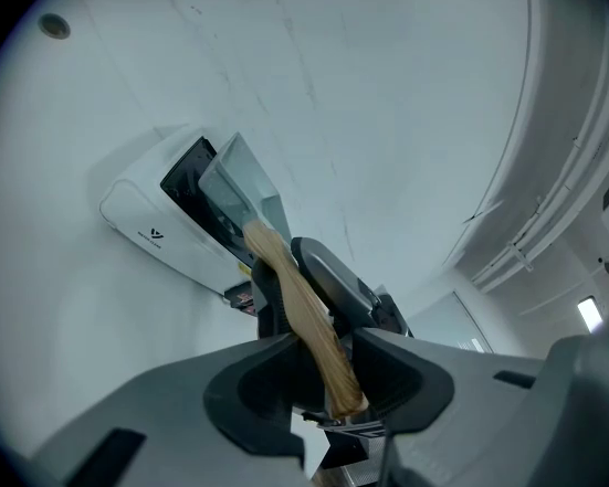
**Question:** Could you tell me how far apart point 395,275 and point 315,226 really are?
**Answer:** 94.4 cm

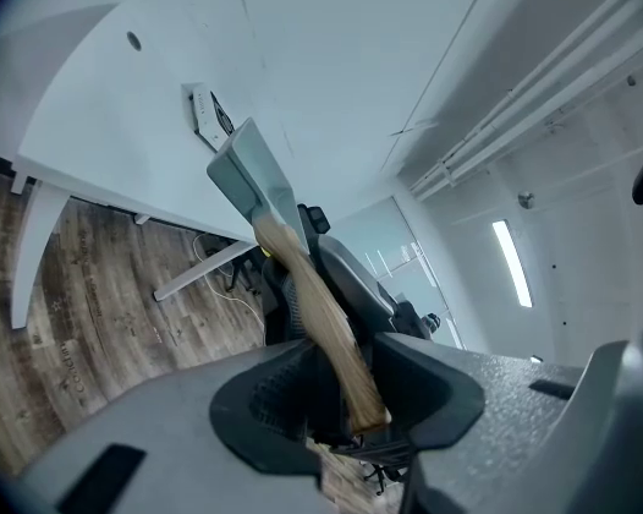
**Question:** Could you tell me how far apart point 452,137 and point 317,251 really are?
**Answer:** 316.4 cm

